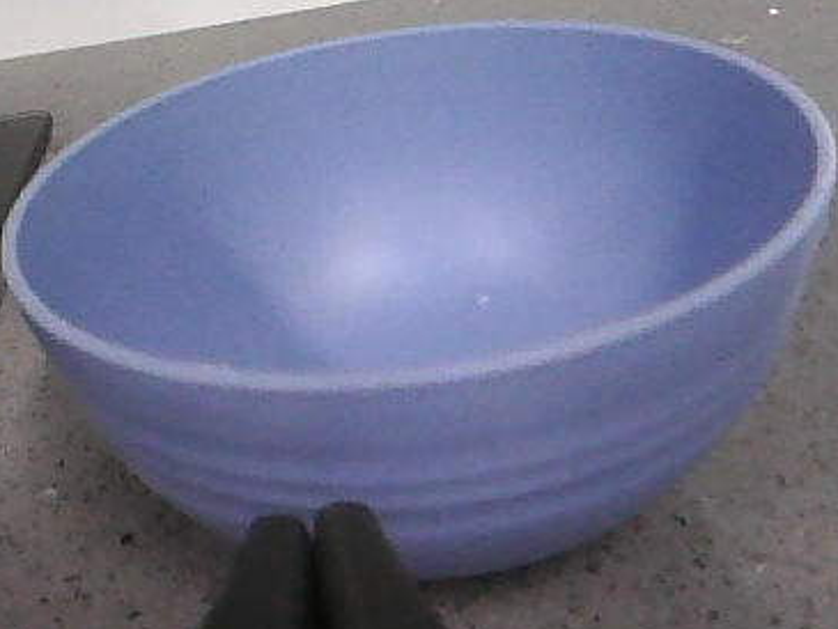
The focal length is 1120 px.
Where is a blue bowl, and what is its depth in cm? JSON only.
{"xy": [462, 278], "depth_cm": 28.6}
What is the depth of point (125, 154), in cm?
25.3
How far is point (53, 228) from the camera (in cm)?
22.8
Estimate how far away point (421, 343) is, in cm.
27.4
